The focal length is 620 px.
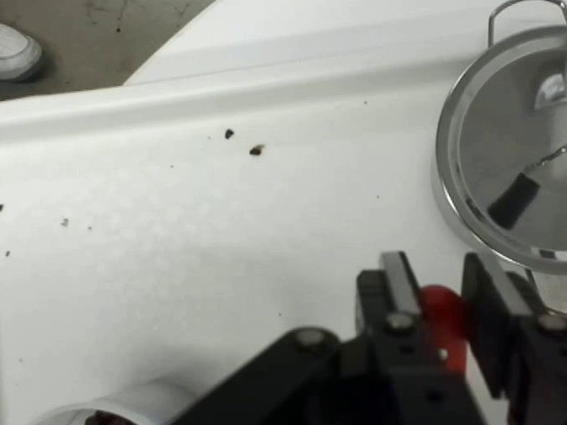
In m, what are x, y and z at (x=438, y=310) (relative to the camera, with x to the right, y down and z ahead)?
(0.042, 0.027, 0.164)

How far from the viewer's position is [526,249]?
0.238 meters

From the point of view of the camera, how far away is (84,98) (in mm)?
319

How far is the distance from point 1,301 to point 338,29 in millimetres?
233

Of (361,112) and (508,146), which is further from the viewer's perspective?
(361,112)

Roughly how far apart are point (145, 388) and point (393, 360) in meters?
0.212

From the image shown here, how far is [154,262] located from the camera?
33.4 cm

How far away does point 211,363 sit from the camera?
0.326 metres

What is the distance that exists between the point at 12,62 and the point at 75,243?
95.7cm

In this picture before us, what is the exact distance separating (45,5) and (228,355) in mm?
1092

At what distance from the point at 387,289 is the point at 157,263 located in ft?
0.677

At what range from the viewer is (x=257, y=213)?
32.8cm

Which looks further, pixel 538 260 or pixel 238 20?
pixel 238 20

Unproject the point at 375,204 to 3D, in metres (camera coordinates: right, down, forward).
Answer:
(0.048, -0.004, 0.320)

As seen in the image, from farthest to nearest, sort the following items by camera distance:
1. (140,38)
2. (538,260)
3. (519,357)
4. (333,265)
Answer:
(140,38)
(333,265)
(538,260)
(519,357)

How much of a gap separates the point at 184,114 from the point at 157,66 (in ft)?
0.119

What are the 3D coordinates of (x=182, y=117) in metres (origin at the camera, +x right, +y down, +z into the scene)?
(-0.053, -0.050, 0.332)

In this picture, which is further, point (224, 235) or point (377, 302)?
point (224, 235)

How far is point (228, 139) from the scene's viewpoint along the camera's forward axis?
13.12 inches

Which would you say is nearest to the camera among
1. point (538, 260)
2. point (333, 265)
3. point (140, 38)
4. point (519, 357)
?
point (519, 357)

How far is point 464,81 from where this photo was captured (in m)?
0.246

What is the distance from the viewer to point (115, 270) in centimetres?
33.7

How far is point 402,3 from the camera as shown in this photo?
327 mm
